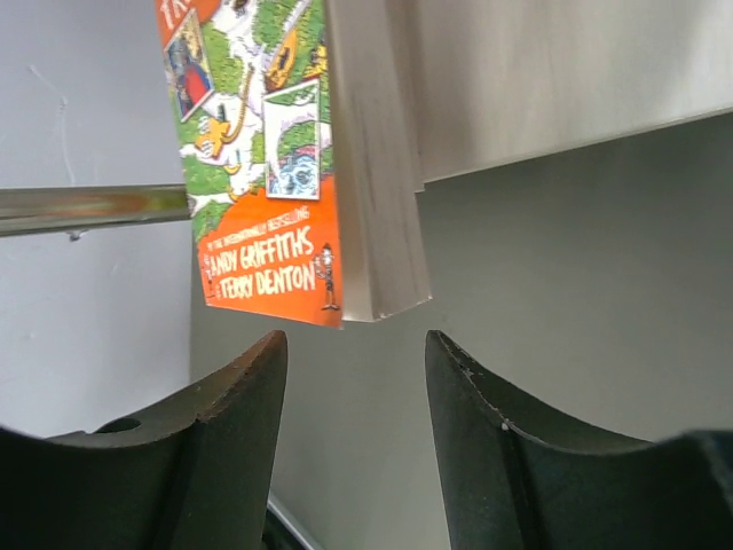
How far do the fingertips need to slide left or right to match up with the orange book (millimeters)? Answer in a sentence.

The left/right gap between the gripper fingers and the orange book measures 44 mm left.

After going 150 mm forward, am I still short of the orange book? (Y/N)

N

